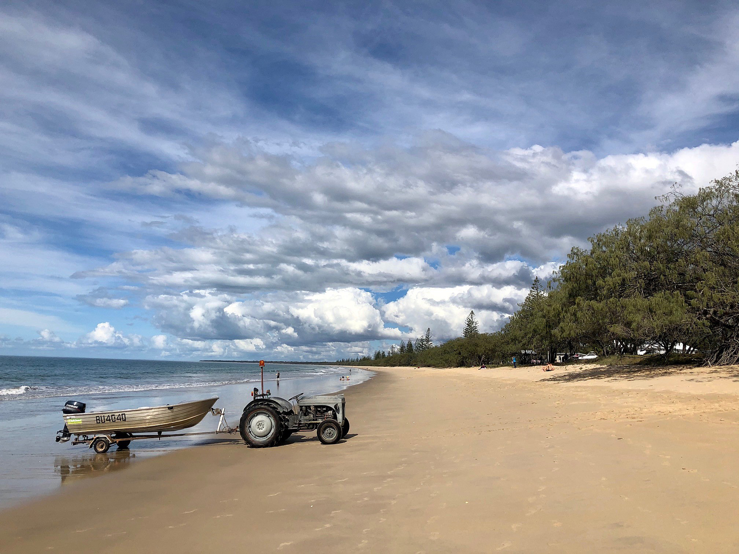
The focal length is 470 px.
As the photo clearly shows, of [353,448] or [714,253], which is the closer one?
[353,448]

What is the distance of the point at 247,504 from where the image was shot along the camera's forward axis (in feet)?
23.0

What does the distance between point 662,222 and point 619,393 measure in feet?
35.0

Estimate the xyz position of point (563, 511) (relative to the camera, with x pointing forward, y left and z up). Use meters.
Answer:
(5.78, -2.38, -2.87)

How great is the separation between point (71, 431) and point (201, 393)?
908 inches

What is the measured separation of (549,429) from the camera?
447 inches

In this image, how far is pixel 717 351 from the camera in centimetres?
2434

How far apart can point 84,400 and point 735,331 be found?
36.8 metres

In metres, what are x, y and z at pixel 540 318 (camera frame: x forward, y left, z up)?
(35.56, -12.92, -3.11)

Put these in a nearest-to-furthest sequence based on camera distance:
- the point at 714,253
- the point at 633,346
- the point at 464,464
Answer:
1. the point at 464,464
2. the point at 714,253
3. the point at 633,346

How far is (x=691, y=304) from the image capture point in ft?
69.4

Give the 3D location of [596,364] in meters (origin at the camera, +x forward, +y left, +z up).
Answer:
(39.75, -19.17, -7.40)

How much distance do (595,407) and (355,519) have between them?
11655 mm

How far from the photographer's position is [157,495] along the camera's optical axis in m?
7.80

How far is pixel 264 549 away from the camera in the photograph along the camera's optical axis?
17.2 ft

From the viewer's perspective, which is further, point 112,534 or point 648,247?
point 648,247

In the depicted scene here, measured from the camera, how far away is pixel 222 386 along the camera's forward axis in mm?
45031

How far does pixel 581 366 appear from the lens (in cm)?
4016

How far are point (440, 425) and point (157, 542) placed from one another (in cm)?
958

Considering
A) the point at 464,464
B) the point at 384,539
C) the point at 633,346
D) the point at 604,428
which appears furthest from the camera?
the point at 633,346

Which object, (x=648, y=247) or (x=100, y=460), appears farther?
(x=648, y=247)

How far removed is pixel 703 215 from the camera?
23.7m

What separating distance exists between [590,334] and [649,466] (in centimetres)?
2197
